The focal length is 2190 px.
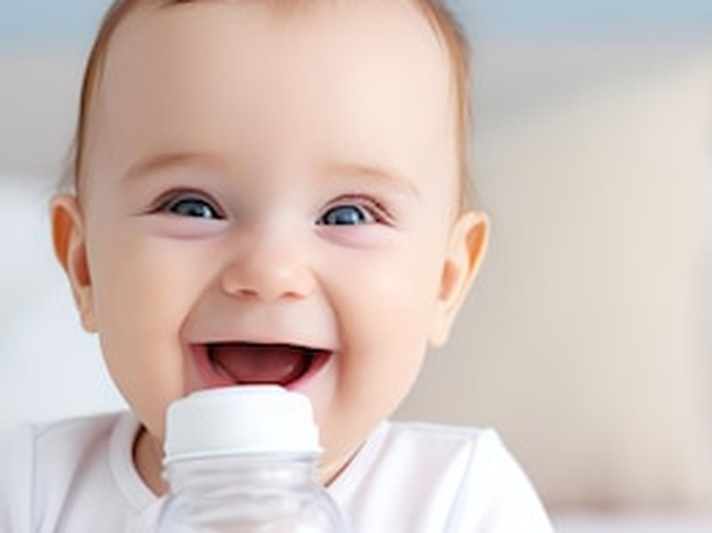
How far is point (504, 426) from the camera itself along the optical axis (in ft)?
7.38

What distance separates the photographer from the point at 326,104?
0.90 meters

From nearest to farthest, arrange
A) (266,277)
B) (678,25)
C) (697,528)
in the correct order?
(266,277) < (697,528) < (678,25)

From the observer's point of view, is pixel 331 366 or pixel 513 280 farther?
pixel 513 280

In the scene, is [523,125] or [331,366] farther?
[523,125]

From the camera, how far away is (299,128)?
90cm

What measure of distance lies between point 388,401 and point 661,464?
4.48ft

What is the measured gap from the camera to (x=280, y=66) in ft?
2.96

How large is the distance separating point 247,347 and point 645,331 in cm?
143

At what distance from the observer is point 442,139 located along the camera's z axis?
966mm

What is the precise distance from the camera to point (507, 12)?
3082 mm

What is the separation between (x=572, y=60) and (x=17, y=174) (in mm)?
794

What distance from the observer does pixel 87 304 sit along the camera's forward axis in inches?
39.2

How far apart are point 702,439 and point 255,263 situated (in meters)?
1.50

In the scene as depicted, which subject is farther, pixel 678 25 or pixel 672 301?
pixel 678 25

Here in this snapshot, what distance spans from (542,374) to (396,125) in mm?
1361

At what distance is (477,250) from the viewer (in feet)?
3.47

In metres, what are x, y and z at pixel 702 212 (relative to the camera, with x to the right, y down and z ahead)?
(0.38, -0.06, 2.45)

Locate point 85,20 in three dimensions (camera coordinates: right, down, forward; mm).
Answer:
(-391, -356, 3149)

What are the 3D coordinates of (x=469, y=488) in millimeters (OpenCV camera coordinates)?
(50, 98, 974)

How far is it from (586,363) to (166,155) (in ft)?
4.63

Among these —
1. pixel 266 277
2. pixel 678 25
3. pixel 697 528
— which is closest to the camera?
pixel 266 277

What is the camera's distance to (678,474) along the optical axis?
227 cm
